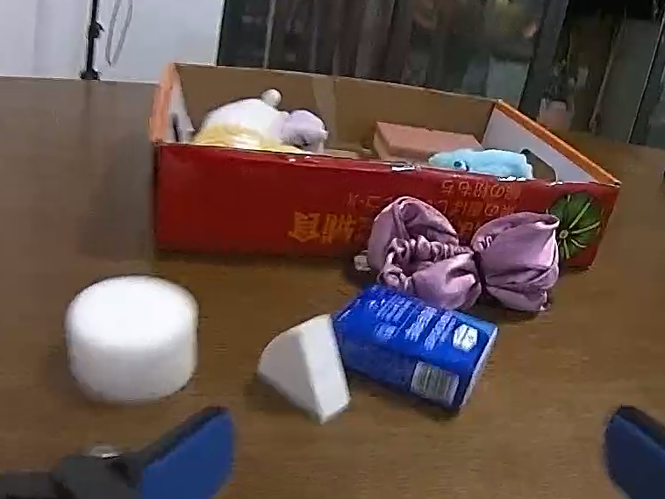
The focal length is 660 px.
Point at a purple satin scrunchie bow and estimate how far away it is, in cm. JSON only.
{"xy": [470, 260], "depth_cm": 38.8}
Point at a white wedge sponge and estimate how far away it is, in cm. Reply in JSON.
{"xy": [306, 365], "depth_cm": 28.3}
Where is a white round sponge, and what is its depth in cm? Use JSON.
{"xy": [131, 339], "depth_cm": 25.6}
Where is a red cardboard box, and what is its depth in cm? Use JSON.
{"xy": [249, 203], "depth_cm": 38.0}
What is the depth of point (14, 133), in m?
0.501
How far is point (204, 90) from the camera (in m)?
0.548
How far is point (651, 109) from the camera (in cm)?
261.5
